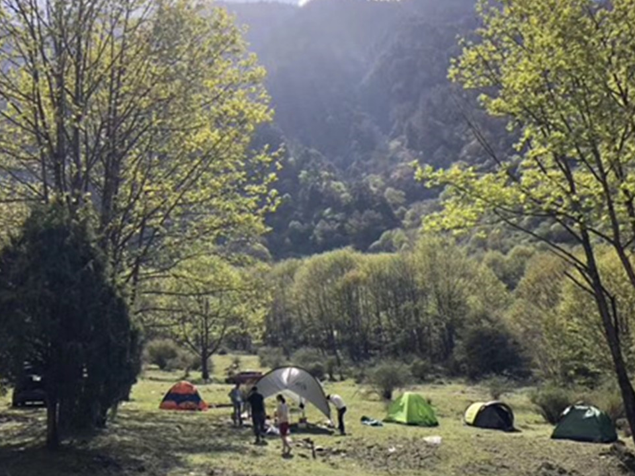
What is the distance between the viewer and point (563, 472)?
16.5 metres

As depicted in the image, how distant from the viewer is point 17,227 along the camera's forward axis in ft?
47.1

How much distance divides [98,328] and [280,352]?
58.0 m

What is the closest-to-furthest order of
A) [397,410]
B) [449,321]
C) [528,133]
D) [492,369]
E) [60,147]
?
[528,133] → [60,147] → [397,410] → [492,369] → [449,321]

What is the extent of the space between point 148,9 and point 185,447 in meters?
13.6

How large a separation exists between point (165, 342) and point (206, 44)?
4565 centimetres

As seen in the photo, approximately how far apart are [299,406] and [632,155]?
14229mm

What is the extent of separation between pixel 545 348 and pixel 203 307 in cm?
2474

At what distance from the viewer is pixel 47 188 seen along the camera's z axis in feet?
62.6

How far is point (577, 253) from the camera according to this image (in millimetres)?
51477

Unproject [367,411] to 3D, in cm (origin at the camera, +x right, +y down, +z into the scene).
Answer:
(222, 775, 2866)

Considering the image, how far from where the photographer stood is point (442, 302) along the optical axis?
66497mm

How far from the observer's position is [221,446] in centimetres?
1670

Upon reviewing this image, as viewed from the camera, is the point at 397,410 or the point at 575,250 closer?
the point at 397,410

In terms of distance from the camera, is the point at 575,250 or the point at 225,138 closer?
the point at 225,138

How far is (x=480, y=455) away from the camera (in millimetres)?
17526

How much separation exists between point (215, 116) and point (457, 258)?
51734 millimetres

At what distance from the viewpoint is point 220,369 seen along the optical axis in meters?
60.9

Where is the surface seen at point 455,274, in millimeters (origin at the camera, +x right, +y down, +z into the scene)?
(14461, 3789, 67803)

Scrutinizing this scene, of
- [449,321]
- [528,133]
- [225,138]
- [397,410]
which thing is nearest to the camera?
[528,133]

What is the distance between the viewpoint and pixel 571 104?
13158 mm

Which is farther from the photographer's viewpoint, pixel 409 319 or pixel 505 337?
pixel 409 319

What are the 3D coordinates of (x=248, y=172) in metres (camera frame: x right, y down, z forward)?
(-2.43, -2.31, 22.41)
